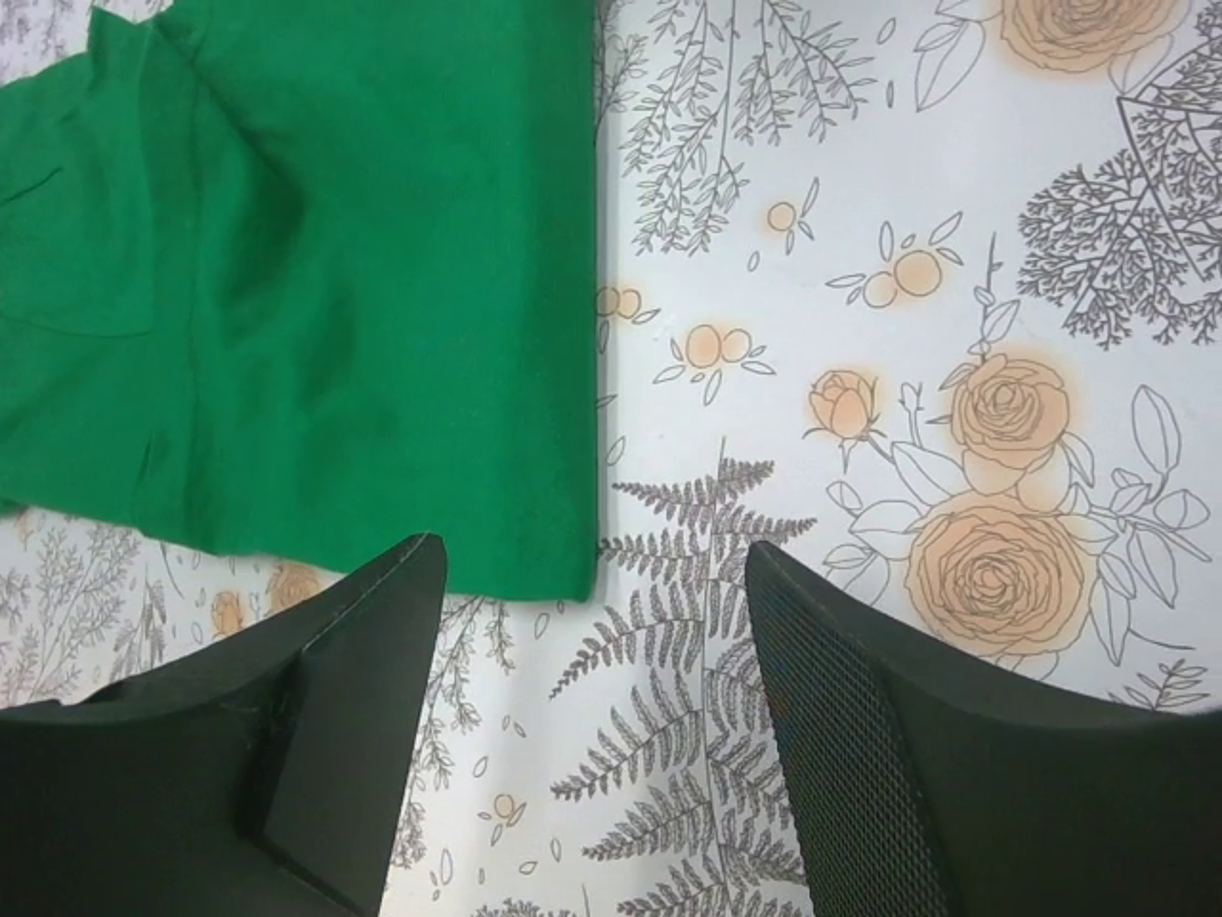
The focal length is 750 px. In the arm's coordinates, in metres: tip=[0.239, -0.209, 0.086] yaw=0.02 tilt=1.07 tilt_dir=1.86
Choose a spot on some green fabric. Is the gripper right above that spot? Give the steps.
Green fabric: at (298, 220)
Going straight down, the gripper lands at: (705, 560)
Gap right in the image ≈ -0.156 m
Gap up in the image ≈ 0.130 m
Image right, in the arm's axes = (cos(yaw), sin(yaw)) = (cos(0.02), sin(0.02)) = (1.000, 0.020)
Image up, in the arm's axes = (-sin(yaw), cos(yaw)) = (-0.020, 1.000)
Move = gap right · image right + gap up · image up = -0.156 · (1.000, 0.020) + 0.130 · (-0.020, 1.000) = (-0.159, 0.127) m
Goal = tip + move = (0.239, -0.209) + (-0.159, 0.127) = (0.080, -0.082) m
Distance to move = √((-0.159)² + 0.127²) = 0.203 m
Lined up (within 0.02 m)? 0.203 ≥ 0.02, so no
